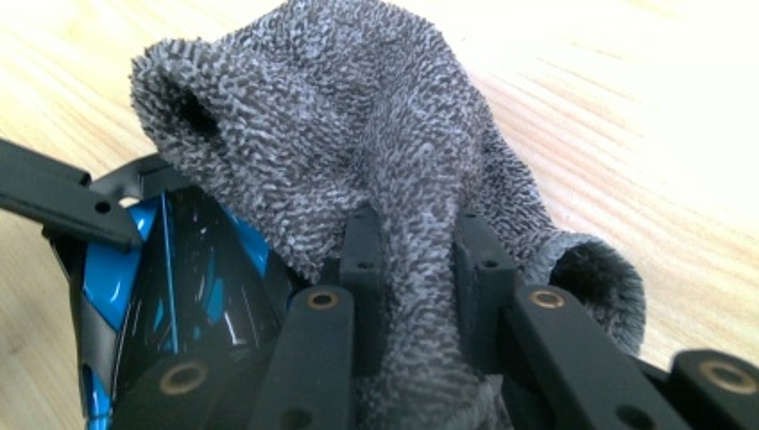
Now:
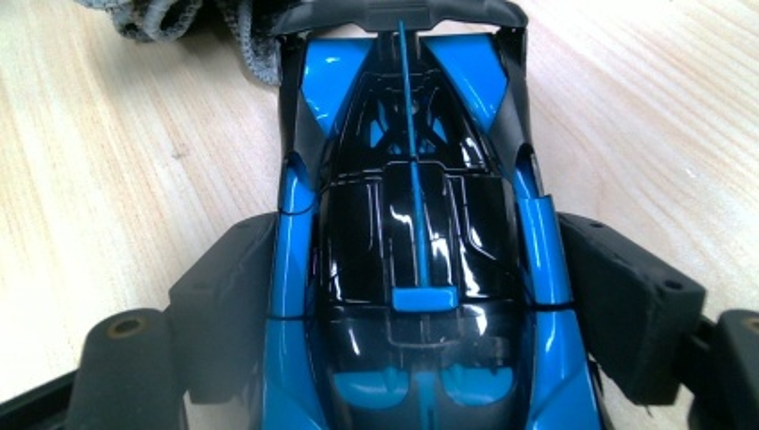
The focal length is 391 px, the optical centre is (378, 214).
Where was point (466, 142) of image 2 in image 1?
[229, 317]
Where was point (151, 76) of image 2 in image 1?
out of view
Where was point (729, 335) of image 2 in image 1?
on the gripper
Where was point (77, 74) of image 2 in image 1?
out of view
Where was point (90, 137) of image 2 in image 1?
out of view
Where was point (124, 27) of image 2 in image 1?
out of view
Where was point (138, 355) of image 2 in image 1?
on the gripper
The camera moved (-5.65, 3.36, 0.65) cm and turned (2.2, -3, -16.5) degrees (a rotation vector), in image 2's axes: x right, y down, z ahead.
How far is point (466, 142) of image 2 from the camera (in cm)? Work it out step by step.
Match in image 1: (229, 317)
Lens distortion: small
Corrected for the turn = (229, 317) rotated by (-2.2, 3, 16.5) degrees = (226, 287)
Disparity in x = 226 - 466 = -240 px
Pixels from centre = 226 - 378 = -152 px
Depth = (focal length · move right - pixels from centre · move ahead) / disparity = (391 · (-5.65) - (-152) · 0.65) / (-240) = (-2209.15 - (-98.8)) / (-240) = -2110.35 / (-240) = 8.8 cm
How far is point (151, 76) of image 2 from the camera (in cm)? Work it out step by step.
Match in image 1: out of view, so can't triangulate
Estimated depth ≈ 14.3 cm
